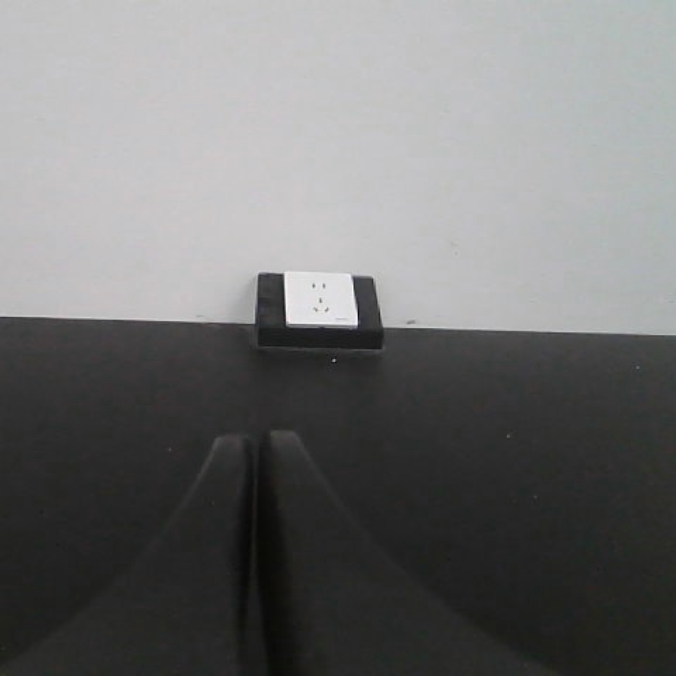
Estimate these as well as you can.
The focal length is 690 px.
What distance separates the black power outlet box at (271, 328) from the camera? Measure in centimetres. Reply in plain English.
About 79.5 cm from the camera.
